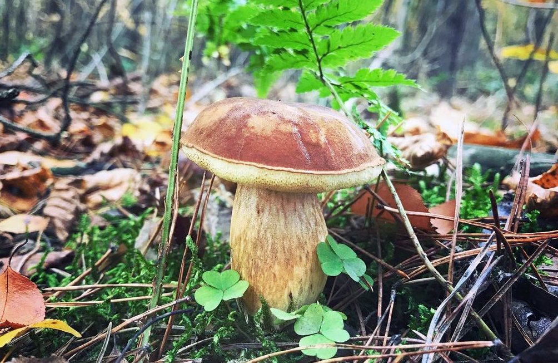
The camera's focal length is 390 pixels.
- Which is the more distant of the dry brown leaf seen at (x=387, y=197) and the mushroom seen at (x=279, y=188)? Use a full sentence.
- When the dry brown leaf seen at (x=387, y=197) and the mushroom seen at (x=279, y=188) are compared by camera distance, the farther is the dry brown leaf.
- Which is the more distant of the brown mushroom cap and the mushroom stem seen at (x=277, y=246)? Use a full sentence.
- When the brown mushroom cap and the mushroom stem seen at (x=277, y=246) are compared by camera distance, the farther is the mushroom stem.
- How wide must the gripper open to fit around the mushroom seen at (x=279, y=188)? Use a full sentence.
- Measured across, the mushroom seen at (x=279, y=188) comes to 9.4 cm.
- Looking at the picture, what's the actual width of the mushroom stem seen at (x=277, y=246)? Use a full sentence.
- The span of the mushroom stem seen at (x=277, y=246) from edge to edge is 4.6 cm.
